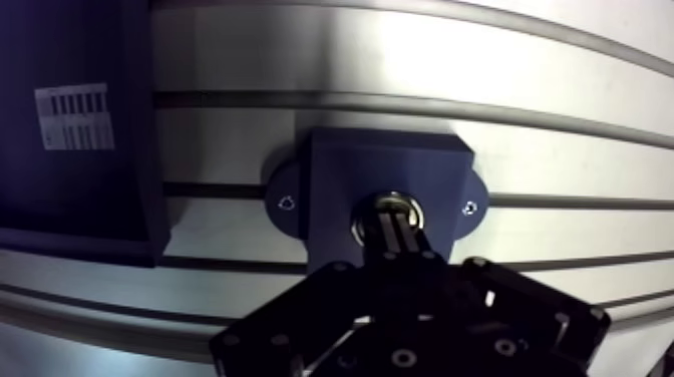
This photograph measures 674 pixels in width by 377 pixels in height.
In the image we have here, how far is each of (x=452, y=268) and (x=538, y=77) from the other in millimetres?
117

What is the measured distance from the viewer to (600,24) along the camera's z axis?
0.155 m

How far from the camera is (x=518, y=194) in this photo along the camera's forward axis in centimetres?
21.0

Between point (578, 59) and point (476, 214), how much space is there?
4.13 inches

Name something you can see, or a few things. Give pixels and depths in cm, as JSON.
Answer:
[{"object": "slotted table", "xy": [542, 109], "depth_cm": 17.9}, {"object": "bearing", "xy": [391, 199], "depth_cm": 17.2}, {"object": "flat black case", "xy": [61, 191], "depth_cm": 18.8}, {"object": "white label", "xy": [69, 116], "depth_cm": 16.9}, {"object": "housing", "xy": [341, 165], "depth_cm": 16.7}]

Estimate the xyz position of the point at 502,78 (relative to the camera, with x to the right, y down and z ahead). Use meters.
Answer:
(0.091, -0.057, 0.173)

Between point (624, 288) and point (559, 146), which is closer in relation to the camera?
point (559, 146)

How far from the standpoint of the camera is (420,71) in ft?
0.563

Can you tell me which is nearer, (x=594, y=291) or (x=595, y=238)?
(x=595, y=238)

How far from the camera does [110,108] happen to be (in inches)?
6.65

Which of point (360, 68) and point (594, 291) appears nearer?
point (360, 68)

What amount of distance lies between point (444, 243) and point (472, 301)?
0.087m

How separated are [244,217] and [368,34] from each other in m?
0.115

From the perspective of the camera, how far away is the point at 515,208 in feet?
0.685

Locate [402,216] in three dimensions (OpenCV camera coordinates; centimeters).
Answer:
(3.6, 1.1, 17.0)

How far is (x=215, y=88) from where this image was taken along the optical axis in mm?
174

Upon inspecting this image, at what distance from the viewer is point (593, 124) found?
188mm

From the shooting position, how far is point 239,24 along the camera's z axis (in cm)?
16.1
